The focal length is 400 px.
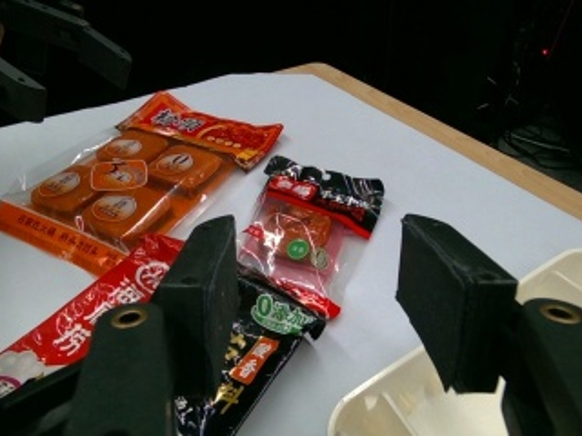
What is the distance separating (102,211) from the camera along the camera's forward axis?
33.1 centimetres

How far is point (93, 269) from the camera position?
30.4cm

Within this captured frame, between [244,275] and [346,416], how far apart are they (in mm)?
123

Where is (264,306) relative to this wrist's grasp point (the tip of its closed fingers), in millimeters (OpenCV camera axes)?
(-24, 49, 137)

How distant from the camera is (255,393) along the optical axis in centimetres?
21.3

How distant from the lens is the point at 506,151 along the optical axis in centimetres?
169.8

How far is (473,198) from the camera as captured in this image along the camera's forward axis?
0.382 metres

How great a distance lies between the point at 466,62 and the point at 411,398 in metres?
1.546

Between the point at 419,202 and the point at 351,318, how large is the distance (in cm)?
15.4

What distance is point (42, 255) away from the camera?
0.318 meters

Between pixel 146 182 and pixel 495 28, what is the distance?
1.460 m

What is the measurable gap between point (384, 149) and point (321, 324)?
0.268 m

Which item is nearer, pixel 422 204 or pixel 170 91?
pixel 422 204

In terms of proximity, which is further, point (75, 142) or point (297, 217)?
point (75, 142)

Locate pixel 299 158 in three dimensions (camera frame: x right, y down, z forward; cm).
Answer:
(0.9, -6.4, 43.2)

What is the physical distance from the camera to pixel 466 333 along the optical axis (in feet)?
0.241

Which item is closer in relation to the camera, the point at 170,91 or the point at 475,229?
the point at 475,229

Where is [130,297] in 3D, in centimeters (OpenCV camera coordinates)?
(-10.6, 5.2, 25.8)

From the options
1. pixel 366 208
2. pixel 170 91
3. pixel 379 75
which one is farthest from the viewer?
pixel 379 75

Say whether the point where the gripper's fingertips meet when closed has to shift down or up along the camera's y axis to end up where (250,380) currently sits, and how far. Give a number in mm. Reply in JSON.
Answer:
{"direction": "down", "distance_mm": 85}

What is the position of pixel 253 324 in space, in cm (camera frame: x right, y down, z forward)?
(-2.4, 6.8, 25.1)

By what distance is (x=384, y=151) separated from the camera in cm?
44.7

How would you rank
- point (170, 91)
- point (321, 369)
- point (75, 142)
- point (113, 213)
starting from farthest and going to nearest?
point (170, 91) → point (75, 142) → point (113, 213) → point (321, 369)

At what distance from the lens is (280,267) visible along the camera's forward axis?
298 millimetres

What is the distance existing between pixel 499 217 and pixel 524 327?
0.333 m

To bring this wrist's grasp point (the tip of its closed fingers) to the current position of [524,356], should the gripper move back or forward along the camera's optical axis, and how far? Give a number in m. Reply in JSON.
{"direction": "back", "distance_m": 0.047}

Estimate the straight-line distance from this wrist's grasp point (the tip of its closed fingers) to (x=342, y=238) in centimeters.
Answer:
22.2
